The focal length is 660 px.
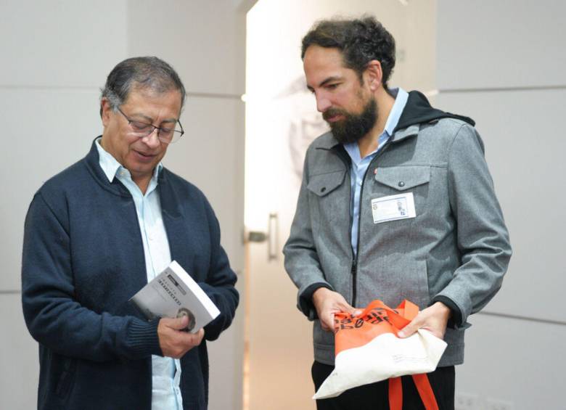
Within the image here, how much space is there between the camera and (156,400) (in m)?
1.81

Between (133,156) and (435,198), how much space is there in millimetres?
864

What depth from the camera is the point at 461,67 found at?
3.11 meters

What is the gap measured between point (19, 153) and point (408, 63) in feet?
6.76

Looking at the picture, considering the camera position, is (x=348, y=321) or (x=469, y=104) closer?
(x=348, y=321)

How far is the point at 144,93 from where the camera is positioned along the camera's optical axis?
5.85ft

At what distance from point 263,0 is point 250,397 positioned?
8.78 feet

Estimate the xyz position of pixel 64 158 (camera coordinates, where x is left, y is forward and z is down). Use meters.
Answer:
(0.99, 3.02, -0.21)

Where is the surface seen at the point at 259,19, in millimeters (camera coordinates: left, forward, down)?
(155, 4348, -1215)

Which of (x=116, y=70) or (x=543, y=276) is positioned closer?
(x=116, y=70)

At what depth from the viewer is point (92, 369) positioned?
174 cm

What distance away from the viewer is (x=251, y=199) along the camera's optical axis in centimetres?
447

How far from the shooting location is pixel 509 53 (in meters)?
3.01

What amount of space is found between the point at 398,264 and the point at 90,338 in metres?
0.86

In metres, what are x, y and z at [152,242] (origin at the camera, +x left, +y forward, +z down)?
(0.37, 1.86, 0.10)

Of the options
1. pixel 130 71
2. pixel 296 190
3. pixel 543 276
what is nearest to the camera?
pixel 130 71

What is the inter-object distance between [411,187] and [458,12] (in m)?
1.53

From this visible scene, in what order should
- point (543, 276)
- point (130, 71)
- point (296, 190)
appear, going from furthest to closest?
point (296, 190) > point (543, 276) > point (130, 71)

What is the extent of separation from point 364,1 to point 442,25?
0.93 m

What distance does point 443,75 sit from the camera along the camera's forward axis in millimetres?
3152

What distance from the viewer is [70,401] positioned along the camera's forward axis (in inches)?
68.0

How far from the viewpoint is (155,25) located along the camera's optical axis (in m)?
3.05

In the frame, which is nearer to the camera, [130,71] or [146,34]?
[130,71]
